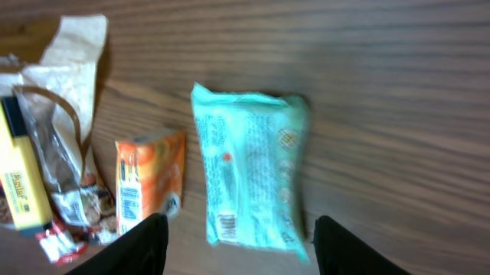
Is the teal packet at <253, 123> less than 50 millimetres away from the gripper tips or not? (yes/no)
No
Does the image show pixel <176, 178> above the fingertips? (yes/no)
Yes
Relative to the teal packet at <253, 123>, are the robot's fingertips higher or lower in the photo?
Lower
